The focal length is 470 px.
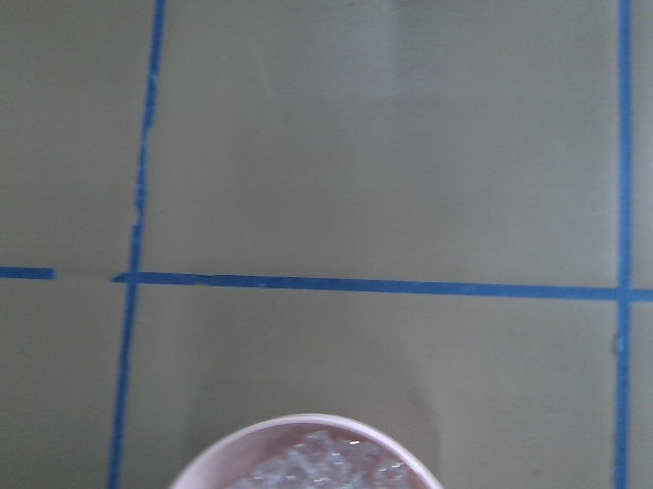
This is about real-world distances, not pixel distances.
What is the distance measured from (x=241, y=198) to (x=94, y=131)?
0.490 ft

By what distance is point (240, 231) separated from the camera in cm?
40.3

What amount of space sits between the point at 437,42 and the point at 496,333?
0.250 m

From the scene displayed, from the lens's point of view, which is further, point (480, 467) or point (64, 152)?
point (64, 152)

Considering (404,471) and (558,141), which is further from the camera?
(558,141)

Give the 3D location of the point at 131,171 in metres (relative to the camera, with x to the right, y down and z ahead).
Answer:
(-0.173, -0.063, 0.416)

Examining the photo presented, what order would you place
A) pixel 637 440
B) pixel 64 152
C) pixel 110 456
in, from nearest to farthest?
pixel 637 440 → pixel 110 456 → pixel 64 152

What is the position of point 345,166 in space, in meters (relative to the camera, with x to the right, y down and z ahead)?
(0.015, -0.065, 0.400)

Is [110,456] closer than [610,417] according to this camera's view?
No

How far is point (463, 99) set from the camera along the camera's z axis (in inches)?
15.65

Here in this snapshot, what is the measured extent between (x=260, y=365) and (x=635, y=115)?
37.1cm

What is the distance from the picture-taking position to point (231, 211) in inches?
15.94

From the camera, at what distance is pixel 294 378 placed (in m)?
0.389

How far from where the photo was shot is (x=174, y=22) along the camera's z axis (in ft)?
1.401

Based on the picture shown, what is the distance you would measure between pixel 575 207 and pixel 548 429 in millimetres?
179

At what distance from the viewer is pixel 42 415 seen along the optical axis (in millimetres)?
404

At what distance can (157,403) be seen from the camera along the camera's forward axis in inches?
15.60

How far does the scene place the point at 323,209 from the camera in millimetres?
399

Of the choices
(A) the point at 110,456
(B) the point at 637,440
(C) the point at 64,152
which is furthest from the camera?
(C) the point at 64,152

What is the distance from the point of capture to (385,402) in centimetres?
38.1

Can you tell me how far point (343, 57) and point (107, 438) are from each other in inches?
15.08

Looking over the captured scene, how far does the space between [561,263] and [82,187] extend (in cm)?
41.3

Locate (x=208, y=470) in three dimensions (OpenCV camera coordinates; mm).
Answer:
(-81, 154, 319)
